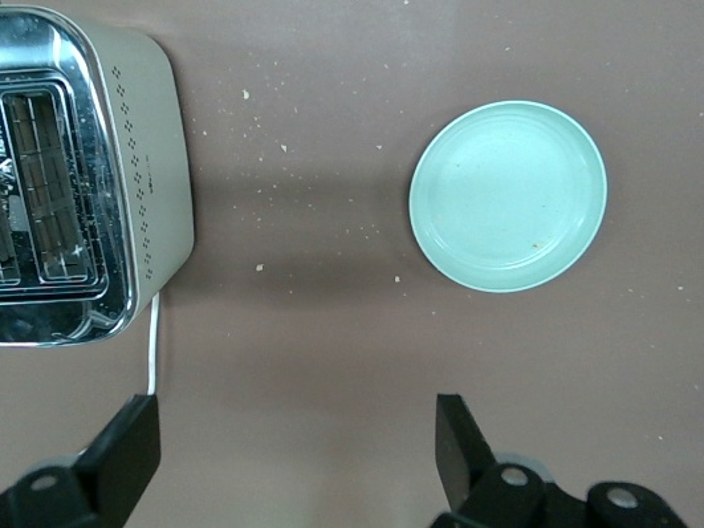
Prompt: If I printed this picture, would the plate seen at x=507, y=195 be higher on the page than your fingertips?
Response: yes

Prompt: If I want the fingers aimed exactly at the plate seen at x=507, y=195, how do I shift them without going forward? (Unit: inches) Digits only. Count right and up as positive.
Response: (+7.6, +2.0)

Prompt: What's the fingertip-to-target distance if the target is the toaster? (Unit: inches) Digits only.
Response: 12.6

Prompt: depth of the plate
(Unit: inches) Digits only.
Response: 21.1

